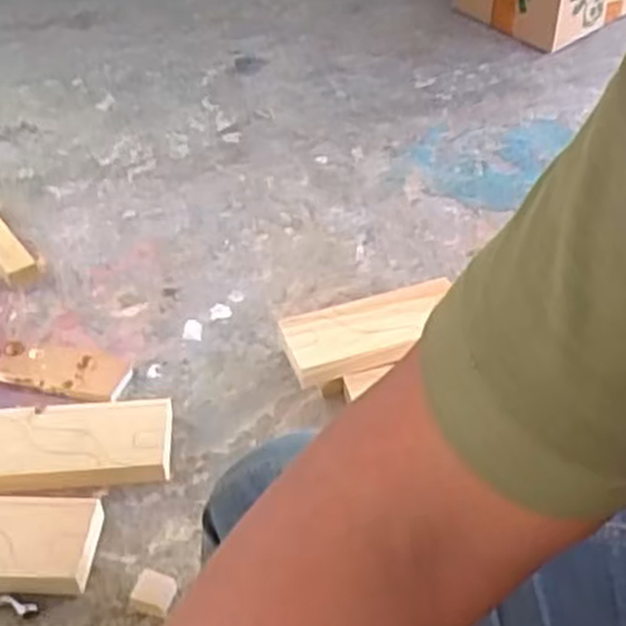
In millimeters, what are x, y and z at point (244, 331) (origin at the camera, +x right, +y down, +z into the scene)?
(-70, 19, 892)

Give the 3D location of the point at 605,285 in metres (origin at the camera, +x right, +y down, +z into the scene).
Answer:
(0.082, -0.008, 0.239)

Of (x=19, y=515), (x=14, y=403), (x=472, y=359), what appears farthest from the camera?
(x=14, y=403)

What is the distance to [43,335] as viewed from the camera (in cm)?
89.4

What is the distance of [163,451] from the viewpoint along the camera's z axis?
0.762 m

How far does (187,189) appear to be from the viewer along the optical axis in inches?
41.96

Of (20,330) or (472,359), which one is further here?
(20,330)

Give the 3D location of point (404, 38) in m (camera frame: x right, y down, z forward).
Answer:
(0.133, -0.398, 1.251)

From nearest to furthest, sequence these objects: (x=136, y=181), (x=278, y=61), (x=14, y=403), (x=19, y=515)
(x=19, y=515) → (x=14, y=403) → (x=136, y=181) → (x=278, y=61)

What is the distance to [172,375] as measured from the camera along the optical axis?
0.857 meters

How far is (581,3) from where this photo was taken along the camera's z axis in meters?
1.145

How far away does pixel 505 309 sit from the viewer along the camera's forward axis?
264 millimetres

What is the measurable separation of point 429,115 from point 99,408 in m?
0.586

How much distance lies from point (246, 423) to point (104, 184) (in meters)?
0.426

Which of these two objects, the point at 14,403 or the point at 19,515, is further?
the point at 14,403

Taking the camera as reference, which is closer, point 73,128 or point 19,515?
point 19,515

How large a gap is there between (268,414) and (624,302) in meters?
0.598

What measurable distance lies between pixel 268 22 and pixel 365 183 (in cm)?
43.5

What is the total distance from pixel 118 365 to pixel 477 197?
45.1 centimetres

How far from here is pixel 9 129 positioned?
118.6 cm

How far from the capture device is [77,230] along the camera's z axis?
102.0 centimetres

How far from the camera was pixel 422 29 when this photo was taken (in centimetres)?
126.6

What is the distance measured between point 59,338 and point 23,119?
0.446 m
